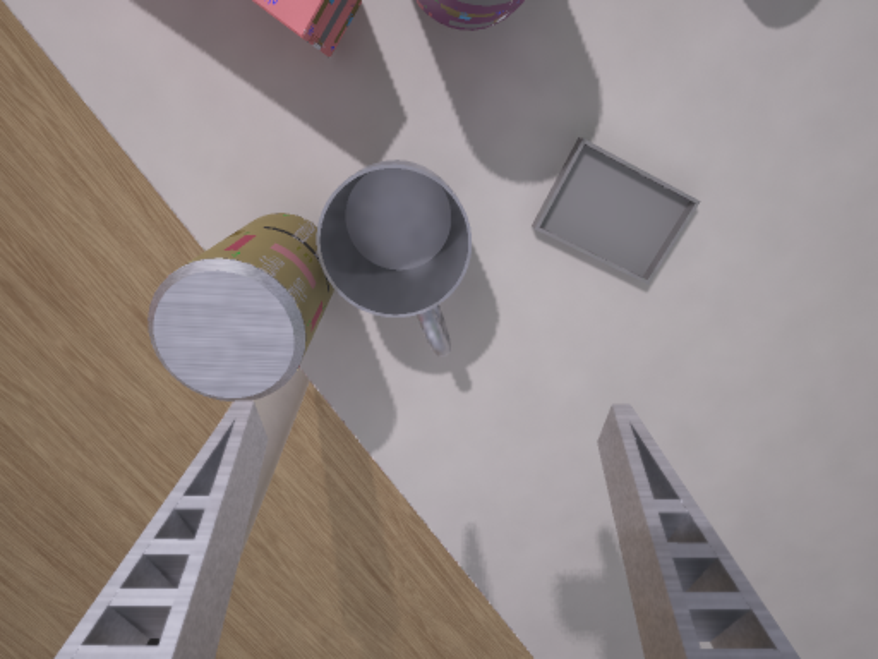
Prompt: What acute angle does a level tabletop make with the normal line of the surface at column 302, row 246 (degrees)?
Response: 0

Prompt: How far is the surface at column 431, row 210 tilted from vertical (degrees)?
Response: 90

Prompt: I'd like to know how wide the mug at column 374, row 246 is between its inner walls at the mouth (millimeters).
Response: 71

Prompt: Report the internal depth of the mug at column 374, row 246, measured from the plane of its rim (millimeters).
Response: 73

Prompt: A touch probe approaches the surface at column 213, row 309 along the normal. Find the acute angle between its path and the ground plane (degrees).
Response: 90

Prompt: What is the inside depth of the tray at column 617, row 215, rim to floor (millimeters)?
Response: 8

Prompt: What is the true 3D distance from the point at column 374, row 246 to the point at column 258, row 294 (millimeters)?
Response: 123

